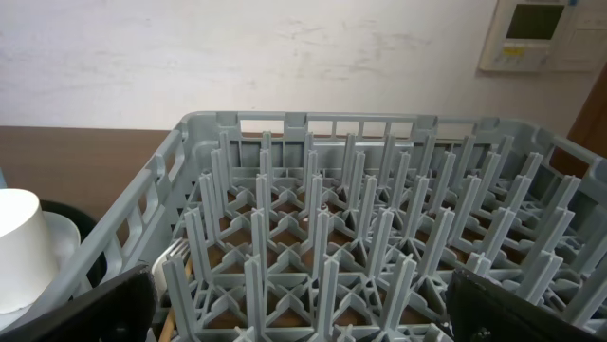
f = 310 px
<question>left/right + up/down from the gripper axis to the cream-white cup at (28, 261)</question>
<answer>22.4 centimeters to the left and 10.1 centimeters down</answer>
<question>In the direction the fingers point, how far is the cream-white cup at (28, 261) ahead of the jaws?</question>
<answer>12.3 centimeters</answer>
